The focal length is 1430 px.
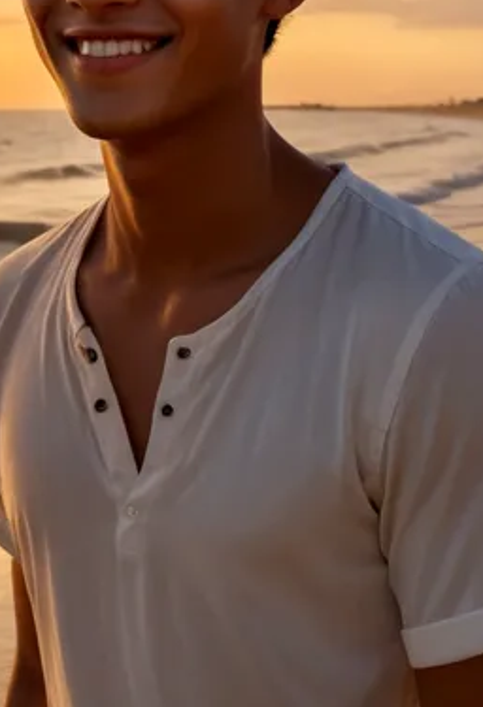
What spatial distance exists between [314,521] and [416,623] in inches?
6.1

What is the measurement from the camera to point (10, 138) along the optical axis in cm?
6788

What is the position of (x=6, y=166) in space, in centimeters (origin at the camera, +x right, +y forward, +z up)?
(-724, 4363, 575)

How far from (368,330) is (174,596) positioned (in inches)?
15.2

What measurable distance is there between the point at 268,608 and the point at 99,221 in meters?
0.69

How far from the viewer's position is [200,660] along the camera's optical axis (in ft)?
5.46

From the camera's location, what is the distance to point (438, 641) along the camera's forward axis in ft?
5.12

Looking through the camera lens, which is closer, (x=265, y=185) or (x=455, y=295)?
(x=455, y=295)

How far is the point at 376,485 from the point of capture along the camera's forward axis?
1.56 meters

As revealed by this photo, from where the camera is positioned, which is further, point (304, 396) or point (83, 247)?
point (83, 247)

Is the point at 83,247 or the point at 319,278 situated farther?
the point at 83,247

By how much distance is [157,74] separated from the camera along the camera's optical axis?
174 centimetres

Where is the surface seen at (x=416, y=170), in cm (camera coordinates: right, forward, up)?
(441, 3580, 462)

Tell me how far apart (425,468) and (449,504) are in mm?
48

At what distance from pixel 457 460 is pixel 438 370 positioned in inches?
3.8

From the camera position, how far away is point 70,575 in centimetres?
177

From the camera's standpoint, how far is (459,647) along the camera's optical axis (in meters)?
1.55

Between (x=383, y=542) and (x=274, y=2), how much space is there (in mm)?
750

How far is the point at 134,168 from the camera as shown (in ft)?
6.11

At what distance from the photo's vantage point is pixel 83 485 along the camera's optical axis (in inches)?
68.8

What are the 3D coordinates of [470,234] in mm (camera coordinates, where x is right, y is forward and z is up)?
(3059, 18988, 1586)
